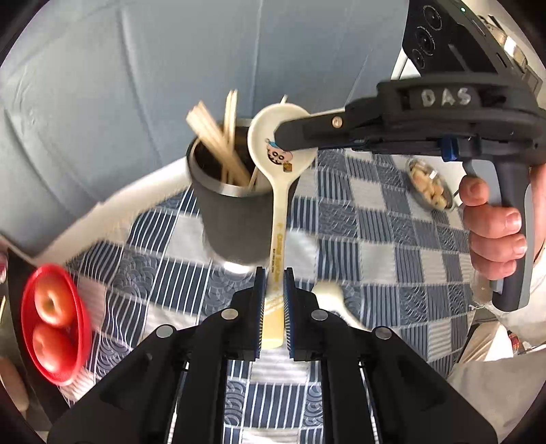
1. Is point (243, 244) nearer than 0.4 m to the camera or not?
Yes
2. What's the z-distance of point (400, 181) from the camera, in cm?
43.7 cm
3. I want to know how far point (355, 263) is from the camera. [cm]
30.9 cm
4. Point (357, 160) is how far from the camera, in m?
0.445 m
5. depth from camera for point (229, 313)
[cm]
8.0 cm
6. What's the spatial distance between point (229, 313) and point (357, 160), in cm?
46.0 cm
